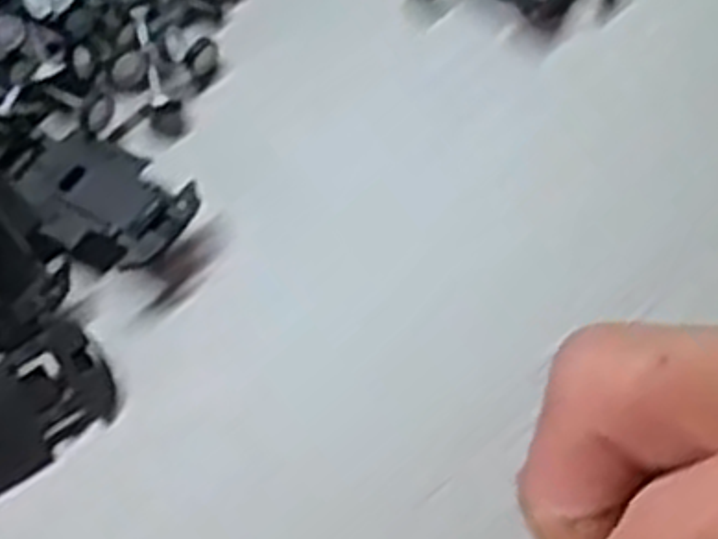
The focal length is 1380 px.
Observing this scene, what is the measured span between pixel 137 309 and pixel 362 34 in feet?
0.317

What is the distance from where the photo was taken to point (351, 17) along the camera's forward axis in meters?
0.375

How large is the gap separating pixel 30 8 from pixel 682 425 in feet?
0.665

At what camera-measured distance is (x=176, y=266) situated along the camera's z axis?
342mm

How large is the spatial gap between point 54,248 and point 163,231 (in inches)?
1.08

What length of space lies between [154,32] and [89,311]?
0.246ft

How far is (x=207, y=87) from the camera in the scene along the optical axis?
365 millimetres

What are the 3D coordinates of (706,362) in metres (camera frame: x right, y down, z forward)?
(0.054, 0.015, 0.211)

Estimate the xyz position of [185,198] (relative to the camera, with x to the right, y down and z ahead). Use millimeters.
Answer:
(-41, -17, 331)

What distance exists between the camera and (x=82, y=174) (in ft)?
1.126

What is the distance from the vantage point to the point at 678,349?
21.3cm

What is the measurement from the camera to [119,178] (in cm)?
34.3

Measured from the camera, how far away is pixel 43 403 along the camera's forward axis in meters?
0.323

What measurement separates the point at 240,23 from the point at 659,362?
0.646 feet

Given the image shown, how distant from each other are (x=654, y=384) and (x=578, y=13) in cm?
17.8

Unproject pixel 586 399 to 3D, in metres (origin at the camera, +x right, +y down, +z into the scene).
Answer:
(0.036, 0.021, 0.216)

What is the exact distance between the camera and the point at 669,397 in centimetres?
21.2

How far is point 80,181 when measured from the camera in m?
0.342
